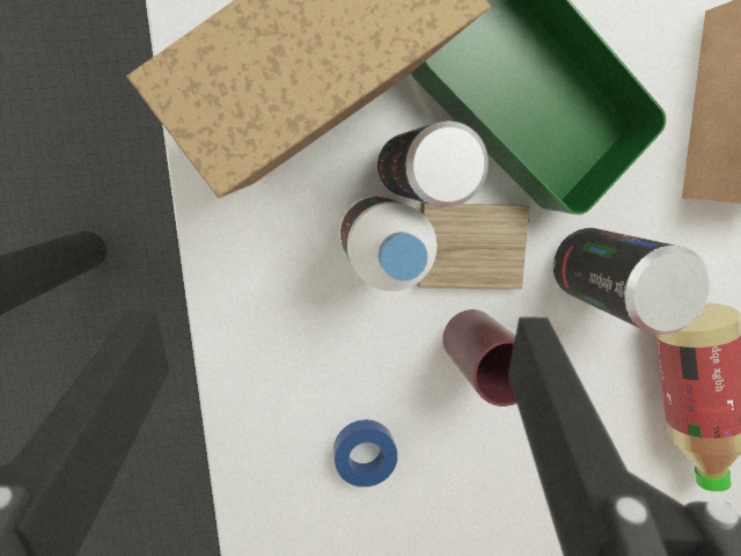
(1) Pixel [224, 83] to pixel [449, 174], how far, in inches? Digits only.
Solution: 5.9
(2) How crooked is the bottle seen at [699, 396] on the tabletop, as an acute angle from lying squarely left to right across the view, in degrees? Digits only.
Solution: 76
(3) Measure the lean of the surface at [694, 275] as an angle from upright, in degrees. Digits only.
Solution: 90
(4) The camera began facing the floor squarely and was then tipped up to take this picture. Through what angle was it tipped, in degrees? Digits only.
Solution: 14
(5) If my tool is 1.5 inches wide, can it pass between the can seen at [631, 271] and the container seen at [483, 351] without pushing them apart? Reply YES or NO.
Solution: YES
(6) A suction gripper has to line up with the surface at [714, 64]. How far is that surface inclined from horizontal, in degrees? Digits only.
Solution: 90
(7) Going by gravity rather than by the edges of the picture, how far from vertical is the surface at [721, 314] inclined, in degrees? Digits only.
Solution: 0
